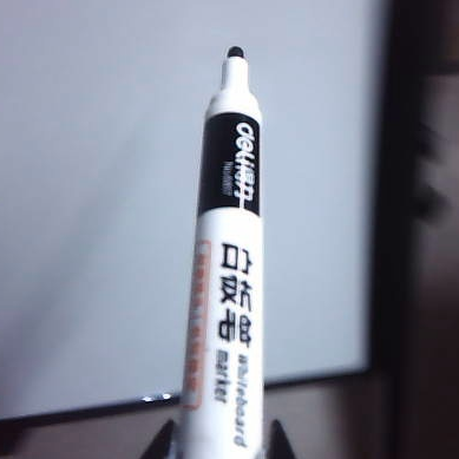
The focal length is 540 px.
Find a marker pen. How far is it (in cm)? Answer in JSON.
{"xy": [218, 444], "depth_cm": 8.6}
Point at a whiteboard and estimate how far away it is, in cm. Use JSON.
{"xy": [57, 66], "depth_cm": 33.2}
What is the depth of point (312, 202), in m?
0.396
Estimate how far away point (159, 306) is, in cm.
43.6
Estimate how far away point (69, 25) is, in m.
0.321
